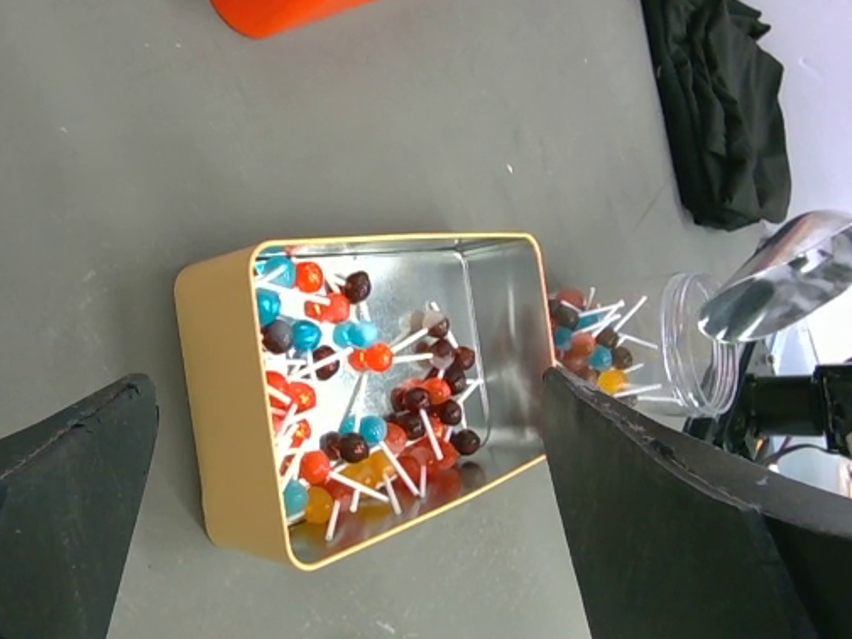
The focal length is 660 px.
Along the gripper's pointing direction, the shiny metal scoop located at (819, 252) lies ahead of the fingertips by 18.5 centimeters.
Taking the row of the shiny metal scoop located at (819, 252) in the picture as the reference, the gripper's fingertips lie below it.
